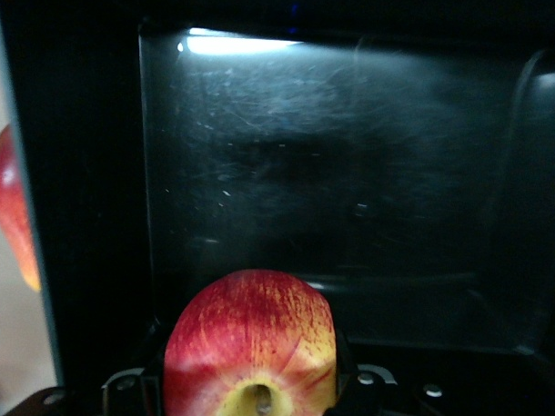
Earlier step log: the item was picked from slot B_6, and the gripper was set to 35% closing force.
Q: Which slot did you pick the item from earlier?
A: I picked it from slot B_6.
Q: Along the camera's optical axis, how much farther is pixel (70, 216) than the apple at (250, 345) (m)?
A: 0.052 m
Q: Estimate the camera's range to pixel (400, 196). Measure in m.
A: 0.234 m
Q: What is the Euclidean distance between pixel (70, 216) and the apple at (250, 345) (m)?
A: 0.111 m
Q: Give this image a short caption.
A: Apple held over black bin
Q: Pixel (136, 76) is less than 0.45 m from camera, true?
A: yes
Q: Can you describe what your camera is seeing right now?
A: A red and yellow apple sits at the gripper over a shiny black box, with part of another red and yellow fruit visible outside it at the left.
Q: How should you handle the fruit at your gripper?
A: Grip it gently but securely, and lower it rather than dropping it so it doesn't bruise.
